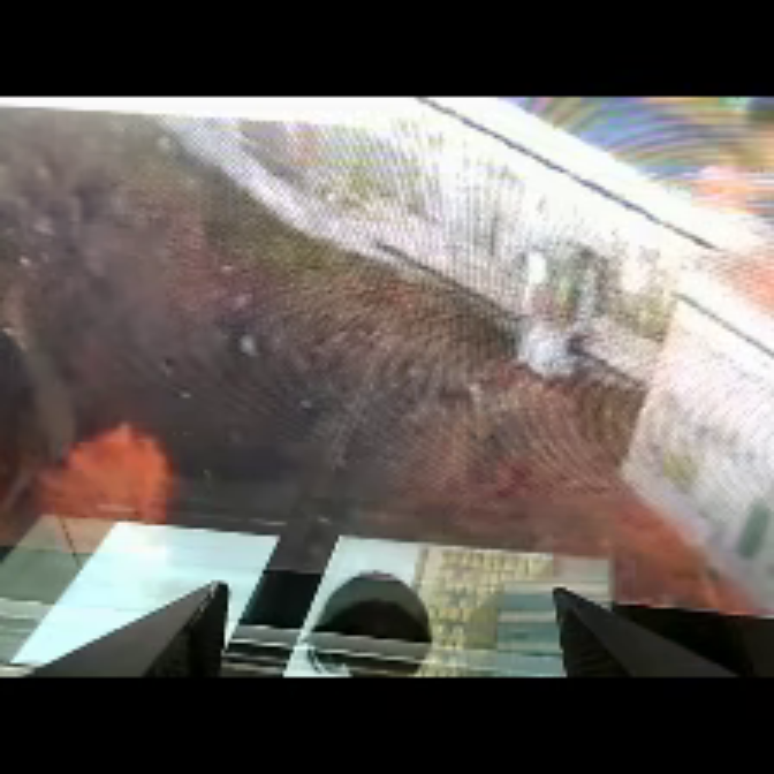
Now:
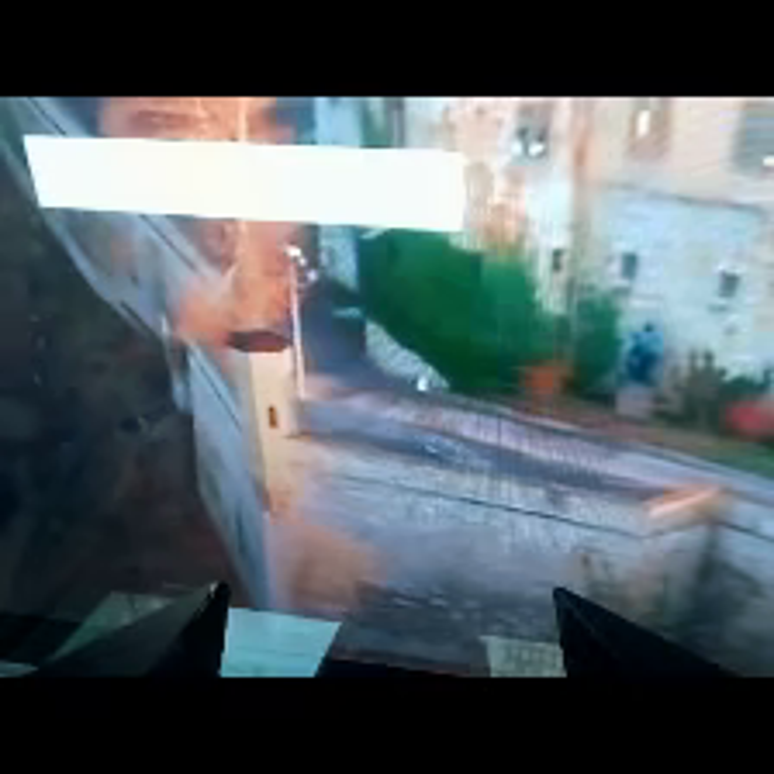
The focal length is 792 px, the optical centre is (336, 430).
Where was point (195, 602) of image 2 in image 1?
on the gripper
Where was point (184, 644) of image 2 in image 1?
on the gripper
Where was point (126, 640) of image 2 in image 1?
on the gripper
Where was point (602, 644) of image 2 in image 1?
on the gripper
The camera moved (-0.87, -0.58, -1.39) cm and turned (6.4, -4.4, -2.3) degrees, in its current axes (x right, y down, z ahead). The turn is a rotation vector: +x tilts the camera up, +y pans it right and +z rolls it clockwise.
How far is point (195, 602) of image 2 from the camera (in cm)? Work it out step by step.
In image 1: it moves with the camera, so can't triangulate
Estimated depth ≈ 17.8 cm
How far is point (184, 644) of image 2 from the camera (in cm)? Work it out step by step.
In image 1: it moves with the camera, so can't triangulate
Estimated depth ≈ 16.4 cm
